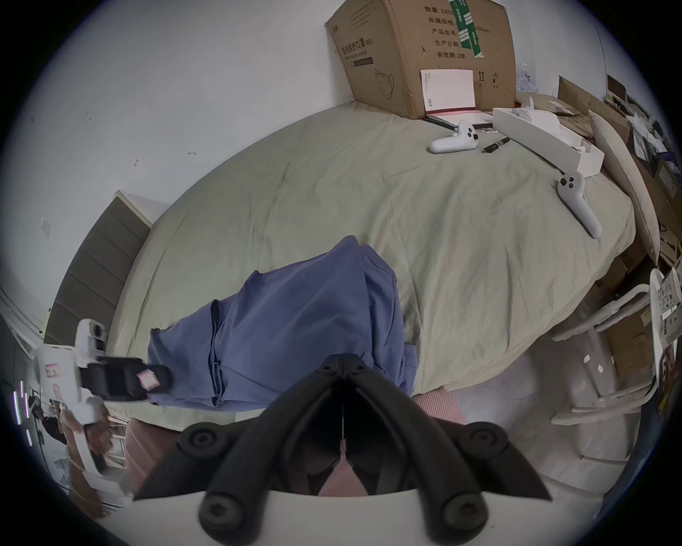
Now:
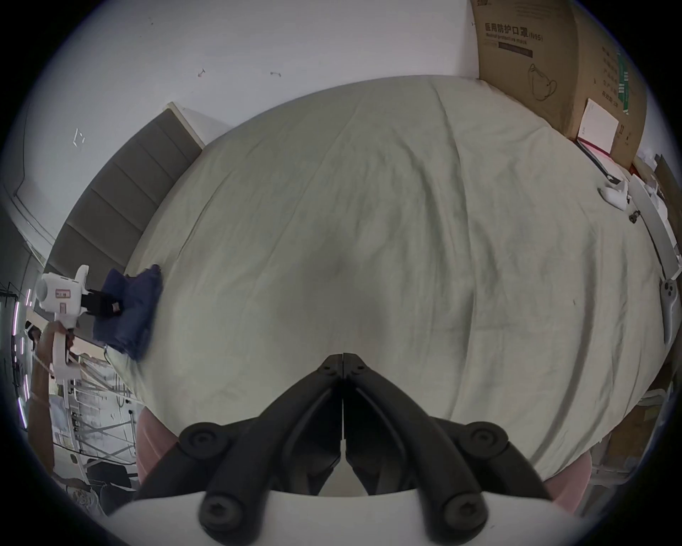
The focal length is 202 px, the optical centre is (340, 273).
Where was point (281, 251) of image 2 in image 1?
[187, 288]
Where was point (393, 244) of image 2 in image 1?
[227, 267]
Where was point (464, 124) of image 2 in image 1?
[300, 161]
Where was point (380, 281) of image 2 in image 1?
[219, 288]
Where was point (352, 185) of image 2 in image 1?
[219, 240]
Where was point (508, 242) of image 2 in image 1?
[286, 240]
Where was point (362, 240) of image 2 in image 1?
[216, 270]
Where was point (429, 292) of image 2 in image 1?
[236, 285]
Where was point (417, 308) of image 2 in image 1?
[231, 295]
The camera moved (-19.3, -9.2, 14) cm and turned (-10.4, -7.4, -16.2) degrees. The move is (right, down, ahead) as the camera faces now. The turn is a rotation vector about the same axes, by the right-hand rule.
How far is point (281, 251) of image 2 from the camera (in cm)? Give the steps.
Same point in image 1: (187, 288)
Lens distortion: too large to triangulate
Depth ~ 23.5 cm
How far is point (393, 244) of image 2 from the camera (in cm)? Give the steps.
Same point in image 1: (227, 267)
Lens distortion: too large to triangulate
Depth ~ 19.6 cm
